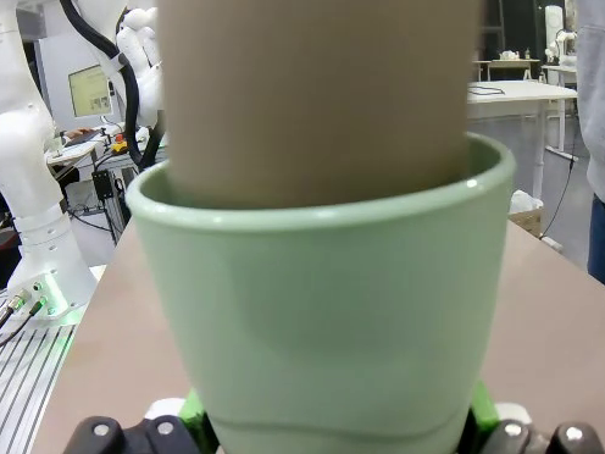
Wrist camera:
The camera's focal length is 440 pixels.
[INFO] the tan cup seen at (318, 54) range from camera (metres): 0.059
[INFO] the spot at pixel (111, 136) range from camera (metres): 2.618
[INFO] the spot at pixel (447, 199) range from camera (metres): 0.059
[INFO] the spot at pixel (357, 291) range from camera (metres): 0.063
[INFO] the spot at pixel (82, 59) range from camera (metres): 3.319
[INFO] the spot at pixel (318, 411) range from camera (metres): 0.075
